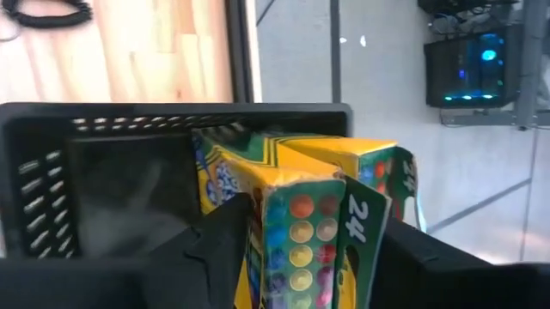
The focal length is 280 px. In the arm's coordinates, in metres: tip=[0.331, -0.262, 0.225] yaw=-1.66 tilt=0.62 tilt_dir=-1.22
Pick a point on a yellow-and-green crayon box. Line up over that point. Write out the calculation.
Yellow-and-green crayon box: pixel (300, 224)
Where the gripper would land: (166, 153)
Offset right in the image ≈ -0.016 m (as if seen from straight overhead; perspective puts the point's pixel right of the landing spot)
Offset up in the image ≈ 0.001 m
Image right, in the arm's axes = (cos(yaw), sin(yaw)) = (cos(-1.66), sin(-1.66)) = (-0.089, -0.996)
Image up, in the arm's axes = (-sin(yaw), cos(yaw)) = (0.996, -0.089)
Move = offset right × image right + offset up × image up = -0.016 × (-0.089, -0.996) + 0.001 × (0.996, -0.089) = (0.002, 0.016) m
Target = tip + move = (0.331, -0.262) + (0.002, 0.016) = (0.333, -0.246) m
Length of the move = √(0.002² + 0.016²) = 0.016 m
Lined up before the move (within 0.02 m)? 0.016 < 0.02, so yes
